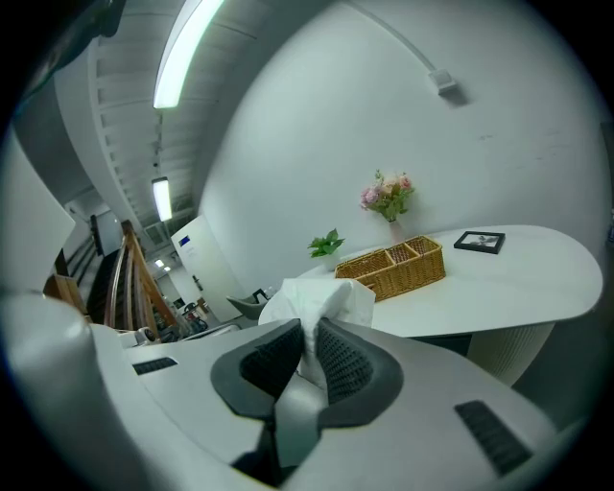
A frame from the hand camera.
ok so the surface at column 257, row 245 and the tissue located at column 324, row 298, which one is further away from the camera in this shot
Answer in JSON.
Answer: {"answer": "surface at column 257, row 245"}
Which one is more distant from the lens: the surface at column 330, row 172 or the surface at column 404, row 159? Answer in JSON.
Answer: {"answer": "surface at column 330, row 172"}
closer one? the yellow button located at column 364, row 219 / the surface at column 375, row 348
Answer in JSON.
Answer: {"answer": null}
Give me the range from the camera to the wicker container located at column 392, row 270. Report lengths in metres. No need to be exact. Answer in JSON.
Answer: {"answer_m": 0.35}
